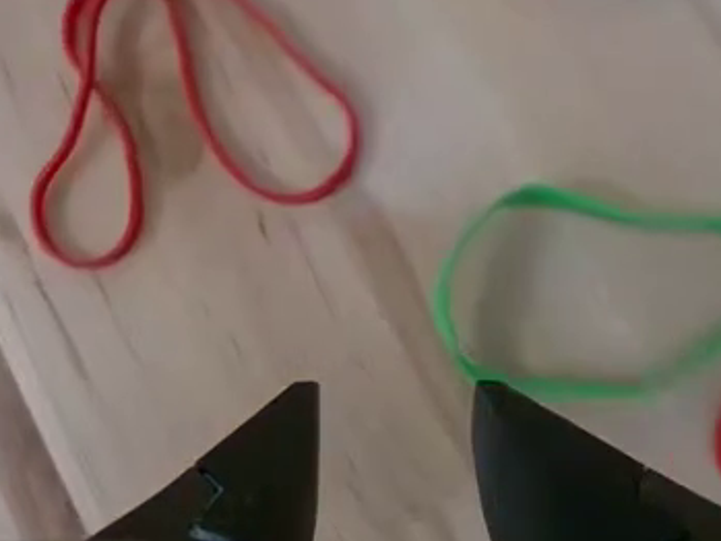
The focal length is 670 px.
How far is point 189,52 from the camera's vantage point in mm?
155

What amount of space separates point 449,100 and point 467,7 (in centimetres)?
2.0

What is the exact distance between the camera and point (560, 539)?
0.243 ft

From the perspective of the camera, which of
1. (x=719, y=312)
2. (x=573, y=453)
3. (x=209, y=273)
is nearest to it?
(x=573, y=453)

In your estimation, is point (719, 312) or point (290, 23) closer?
point (719, 312)

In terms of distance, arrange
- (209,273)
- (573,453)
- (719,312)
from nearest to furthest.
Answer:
(573,453)
(719,312)
(209,273)

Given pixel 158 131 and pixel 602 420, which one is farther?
pixel 158 131

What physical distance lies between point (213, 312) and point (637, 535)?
0.105m

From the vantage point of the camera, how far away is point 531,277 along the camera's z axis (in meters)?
0.135

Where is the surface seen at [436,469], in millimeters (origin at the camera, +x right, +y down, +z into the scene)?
(15, 40, 134)

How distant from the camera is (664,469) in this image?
12.7 cm

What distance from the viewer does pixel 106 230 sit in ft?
0.506

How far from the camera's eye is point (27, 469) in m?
0.152

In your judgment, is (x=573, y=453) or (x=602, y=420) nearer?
(x=573, y=453)

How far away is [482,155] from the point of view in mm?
140

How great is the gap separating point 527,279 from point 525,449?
5.8 cm

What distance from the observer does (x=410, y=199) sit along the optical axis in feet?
0.464

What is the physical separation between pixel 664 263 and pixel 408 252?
0.050m

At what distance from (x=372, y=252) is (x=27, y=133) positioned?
0.296ft

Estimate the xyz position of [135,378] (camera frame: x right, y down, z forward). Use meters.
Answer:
(-0.051, 0.024, 0.149)

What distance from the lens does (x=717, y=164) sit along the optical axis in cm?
13.1

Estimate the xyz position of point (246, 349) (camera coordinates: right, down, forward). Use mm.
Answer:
(-25, 17, 145)

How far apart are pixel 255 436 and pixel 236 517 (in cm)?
1.9
